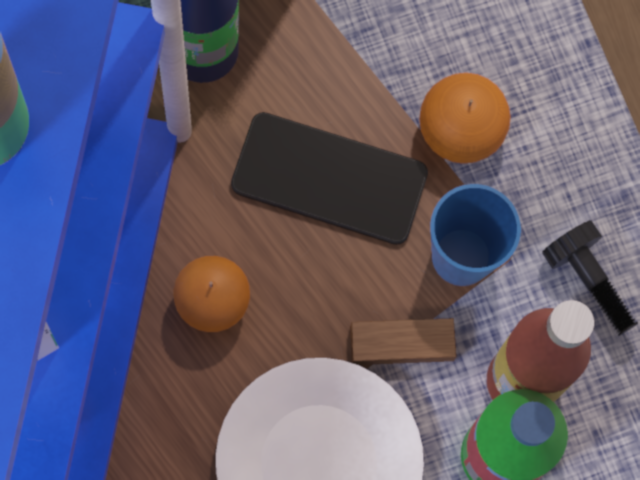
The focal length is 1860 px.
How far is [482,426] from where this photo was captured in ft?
4.484

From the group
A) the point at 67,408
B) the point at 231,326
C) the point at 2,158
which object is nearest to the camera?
the point at 2,158

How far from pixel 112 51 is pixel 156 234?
0.267 m

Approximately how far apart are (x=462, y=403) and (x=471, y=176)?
0.190m

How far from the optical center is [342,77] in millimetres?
1558

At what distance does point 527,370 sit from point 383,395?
162 millimetres

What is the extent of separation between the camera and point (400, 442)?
1.471 meters

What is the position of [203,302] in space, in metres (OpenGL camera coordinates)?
(-0.091, -0.049, -1.451)

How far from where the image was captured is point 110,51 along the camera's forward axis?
1271 millimetres

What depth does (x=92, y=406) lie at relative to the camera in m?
1.464

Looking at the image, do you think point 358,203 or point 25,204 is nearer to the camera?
point 25,204

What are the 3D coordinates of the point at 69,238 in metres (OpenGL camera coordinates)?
(-0.167, 0.001, -1.238)

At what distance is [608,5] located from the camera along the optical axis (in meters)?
2.333

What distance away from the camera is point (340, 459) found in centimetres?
147.5

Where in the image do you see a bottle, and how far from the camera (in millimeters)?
(515, 438), 1336 millimeters

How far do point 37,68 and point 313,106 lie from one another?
1.868 feet

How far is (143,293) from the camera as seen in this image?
1492mm

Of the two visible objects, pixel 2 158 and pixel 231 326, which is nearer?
pixel 2 158
